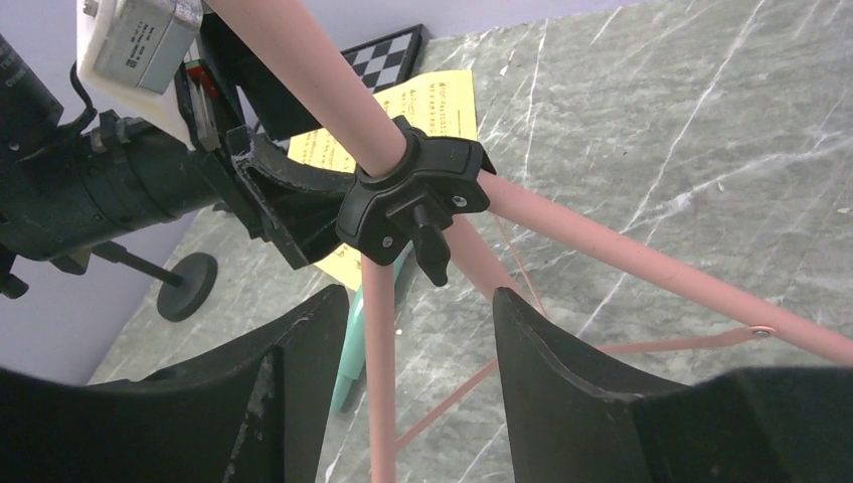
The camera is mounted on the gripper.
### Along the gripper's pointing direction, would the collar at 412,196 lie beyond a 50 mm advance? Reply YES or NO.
NO

